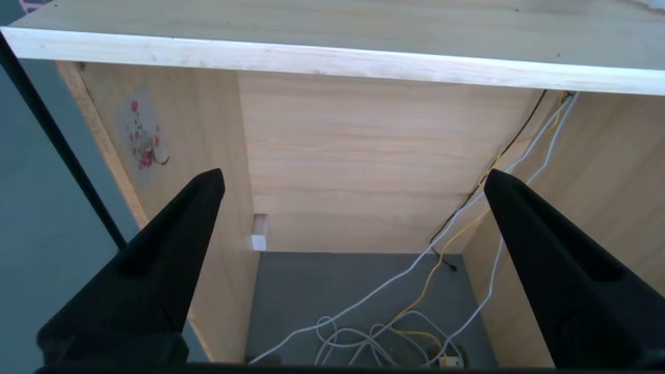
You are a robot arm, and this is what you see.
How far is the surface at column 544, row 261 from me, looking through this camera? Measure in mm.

Somewhere near 96 mm.

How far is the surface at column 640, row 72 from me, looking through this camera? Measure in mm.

Somewhere near 245 mm.

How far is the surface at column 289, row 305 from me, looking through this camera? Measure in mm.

Somewhere near 1053 mm.

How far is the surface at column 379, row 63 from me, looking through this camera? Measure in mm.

Somewhere near 233 mm.

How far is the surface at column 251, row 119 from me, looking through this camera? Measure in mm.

Somewhere near 773 mm.

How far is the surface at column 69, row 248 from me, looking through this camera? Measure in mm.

Somewhere near 1146 mm.

